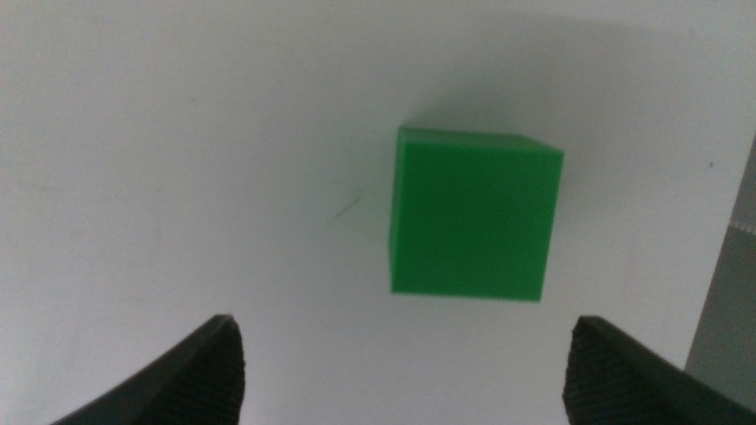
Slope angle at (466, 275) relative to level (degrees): 2
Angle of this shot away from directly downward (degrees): 13
